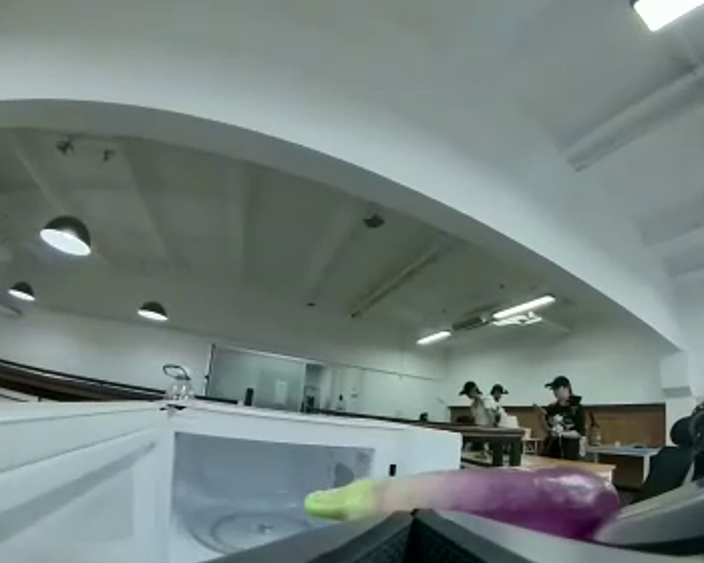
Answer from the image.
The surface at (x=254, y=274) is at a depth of 4.91 meters.
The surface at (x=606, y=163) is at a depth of 2.28 meters.
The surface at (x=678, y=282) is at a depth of 2.79 meters.
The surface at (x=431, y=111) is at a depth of 1.91 meters.
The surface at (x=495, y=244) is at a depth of 1.81 meters.
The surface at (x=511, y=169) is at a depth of 2.03 meters.
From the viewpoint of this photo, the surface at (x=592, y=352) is 3.64 meters away.
